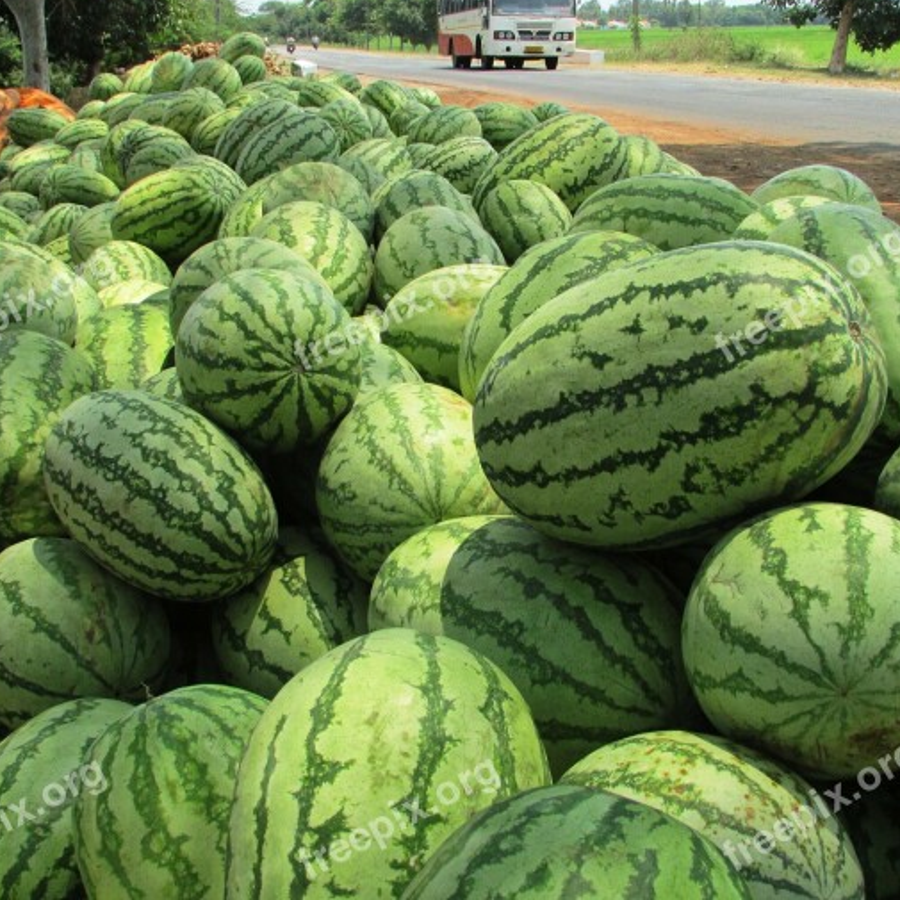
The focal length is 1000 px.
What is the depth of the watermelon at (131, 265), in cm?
390.1
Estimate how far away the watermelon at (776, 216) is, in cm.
248.6
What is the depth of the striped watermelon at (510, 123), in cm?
556.6
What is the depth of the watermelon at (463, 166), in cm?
453.9
